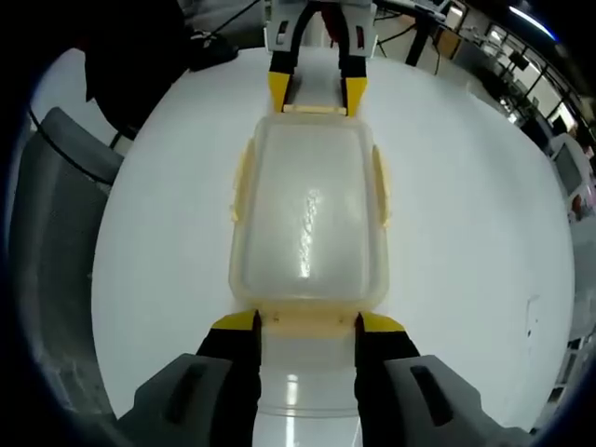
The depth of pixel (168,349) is 111 millimetres.
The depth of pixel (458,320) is 122 millimetres.
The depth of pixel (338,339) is 120 millimetres.
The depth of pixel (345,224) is 142 millimetres.
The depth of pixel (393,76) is 228 millimetres.
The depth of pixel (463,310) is 125 millimetres.
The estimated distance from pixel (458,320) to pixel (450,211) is 104 millimetres.
